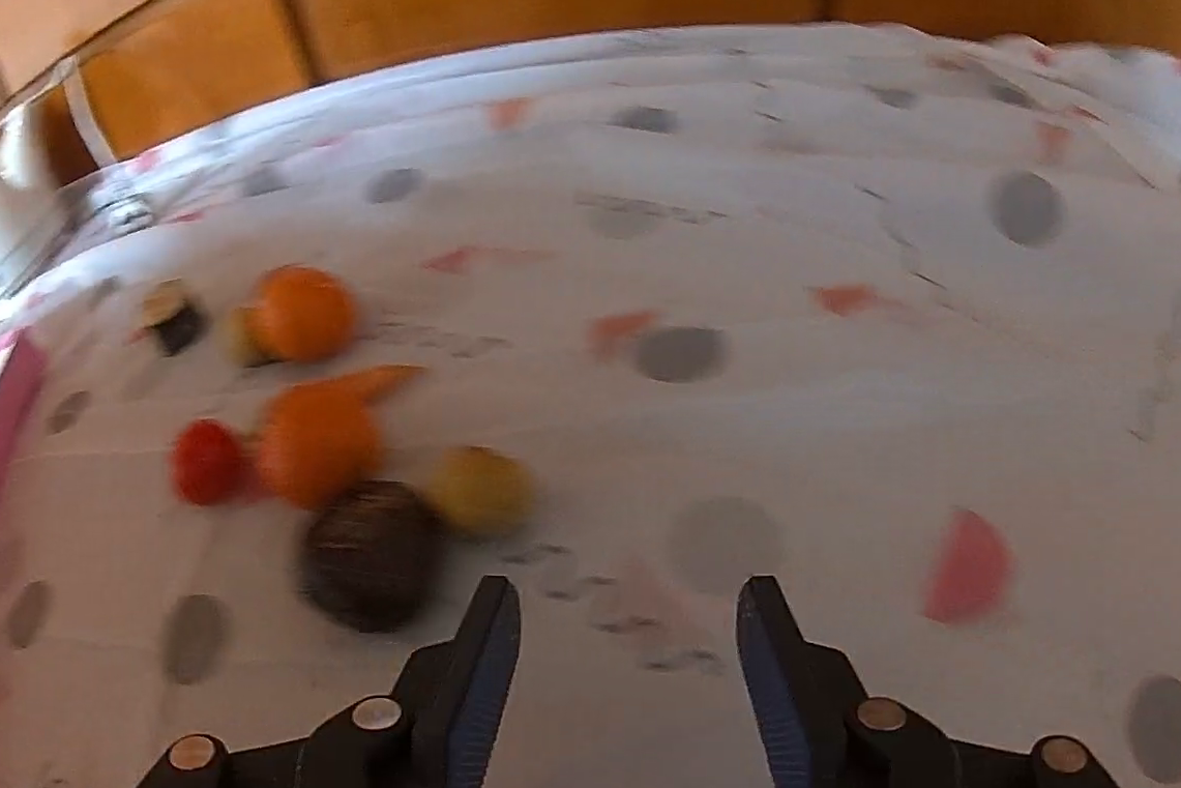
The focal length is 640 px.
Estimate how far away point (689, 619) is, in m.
0.15
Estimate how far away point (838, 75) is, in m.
0.34
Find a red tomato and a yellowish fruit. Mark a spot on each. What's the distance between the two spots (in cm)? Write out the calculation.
Red tomato: pixel (206, 459), depth ≈ 18.0 cm
Yellowish fruit: pixel (482, 492), depth ≈ 16.2 cm
Gap across the image ≈ 10.4 cm
Depth gap = 18.0 - 16.2 = 1.8 cm
Total distance = sqrt(gap across the image^2 + depth gap^2) = sqrt(10.4^2 + 1.8^2) = 10.6 cm
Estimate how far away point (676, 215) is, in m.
0.27
